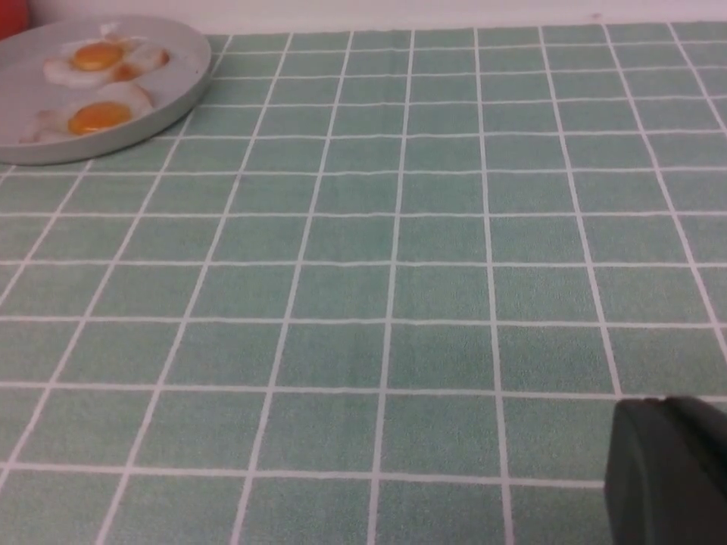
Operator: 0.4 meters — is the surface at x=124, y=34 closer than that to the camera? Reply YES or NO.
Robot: NO
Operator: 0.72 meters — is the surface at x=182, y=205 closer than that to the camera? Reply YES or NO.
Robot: YES
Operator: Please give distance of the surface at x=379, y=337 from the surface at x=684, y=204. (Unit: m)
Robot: roughly 0.185 meters
